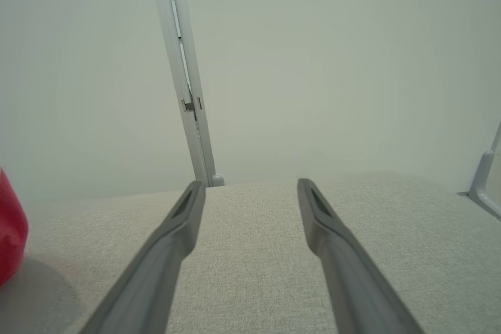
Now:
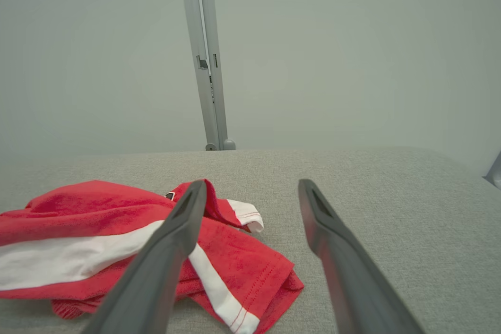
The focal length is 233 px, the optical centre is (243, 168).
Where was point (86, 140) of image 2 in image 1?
[75, 186]
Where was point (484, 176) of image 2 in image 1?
[465, 192]
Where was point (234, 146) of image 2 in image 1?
[222, 181]
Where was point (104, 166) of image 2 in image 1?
[92, 211]
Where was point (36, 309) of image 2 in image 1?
out of view
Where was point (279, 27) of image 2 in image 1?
[255, 70]
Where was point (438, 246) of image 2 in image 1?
[418, 268]
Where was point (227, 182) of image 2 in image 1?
[212, 219]
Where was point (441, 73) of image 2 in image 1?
[409, 100]
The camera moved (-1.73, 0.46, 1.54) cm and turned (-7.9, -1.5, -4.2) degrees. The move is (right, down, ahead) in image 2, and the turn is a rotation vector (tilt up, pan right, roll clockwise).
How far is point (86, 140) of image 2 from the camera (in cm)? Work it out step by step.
Same point in image 1: (75, 186)
Lens distortion: small
With the camera's turn undone = (75, 186) rotated by (7.9, 1.5, 4.2) degrees = (84, 142)
Parallax in x = 84 - 86 = -2 px, too small to triangulate
Depth ~ 77.7 cm
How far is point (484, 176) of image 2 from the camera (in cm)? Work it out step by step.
Same point in image 1: (465, 192)
Lens distortion: too large to triangulate
Depth ~ 79.9 cm
